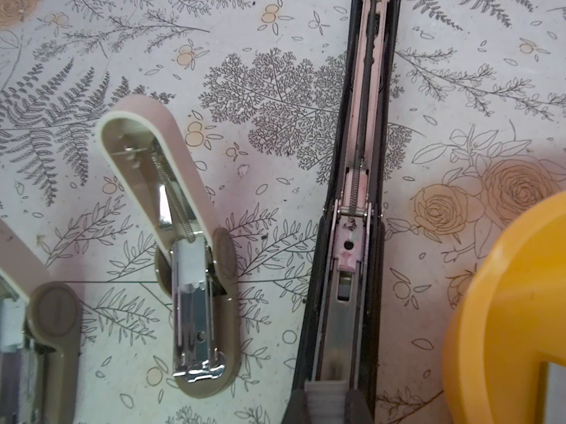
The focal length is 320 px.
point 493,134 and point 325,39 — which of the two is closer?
point 493,134

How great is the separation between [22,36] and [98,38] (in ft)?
0.189

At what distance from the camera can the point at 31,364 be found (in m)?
0.145

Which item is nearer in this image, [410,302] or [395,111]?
[410,302]

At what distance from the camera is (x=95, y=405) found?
0.490ft

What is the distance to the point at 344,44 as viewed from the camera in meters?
0.202

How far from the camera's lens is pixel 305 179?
0.171 metres

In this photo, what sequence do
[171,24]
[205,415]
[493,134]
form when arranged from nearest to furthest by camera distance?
[205,415] → [493,134] → [171,24]

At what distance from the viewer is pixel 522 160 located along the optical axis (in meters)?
0.151

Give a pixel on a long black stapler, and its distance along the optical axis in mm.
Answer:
(363, 150), 142 mm

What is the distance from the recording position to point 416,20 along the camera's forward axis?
199 mm

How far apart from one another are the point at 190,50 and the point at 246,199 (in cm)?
11.2

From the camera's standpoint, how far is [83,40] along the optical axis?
0.807ft

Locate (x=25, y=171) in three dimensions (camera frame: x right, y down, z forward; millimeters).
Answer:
(-146, -21, 209)

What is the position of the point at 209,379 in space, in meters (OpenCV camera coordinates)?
(-0.029, 0.064, 0.132)

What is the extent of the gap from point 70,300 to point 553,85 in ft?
0.894

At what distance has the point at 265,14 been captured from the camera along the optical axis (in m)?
0.225

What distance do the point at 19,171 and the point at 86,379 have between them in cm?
12.5
